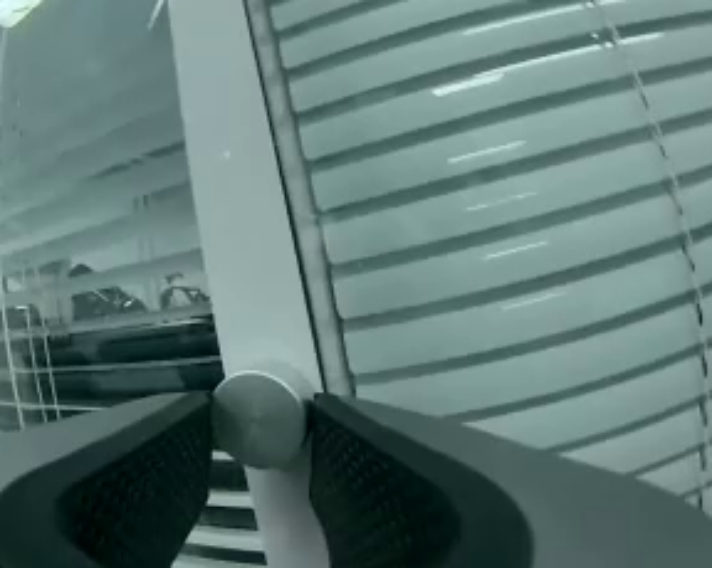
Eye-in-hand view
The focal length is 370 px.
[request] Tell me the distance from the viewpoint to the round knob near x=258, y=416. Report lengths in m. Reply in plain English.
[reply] Along the camera's viewing axis, the round knob near x=258, y=416 is 0.119 m out.
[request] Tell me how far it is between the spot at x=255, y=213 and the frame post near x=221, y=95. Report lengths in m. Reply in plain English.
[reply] From the spot at x=255, y=213 to the frame post near x=221, y=95 it is 0.046 m.
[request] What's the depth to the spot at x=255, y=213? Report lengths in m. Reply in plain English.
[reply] The photo places the spot at x=255, y=213 at a depth of 0.116 m.
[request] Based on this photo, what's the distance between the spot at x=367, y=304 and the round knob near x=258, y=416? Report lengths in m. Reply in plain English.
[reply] Taking depth into account, the spot at x=367, y=304 and the round knob near x=258, y=416 are 0.055 m apart.
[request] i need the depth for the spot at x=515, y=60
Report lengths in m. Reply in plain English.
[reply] The photo places the spot at x=515, y=60 at a depth of 0.128 m.
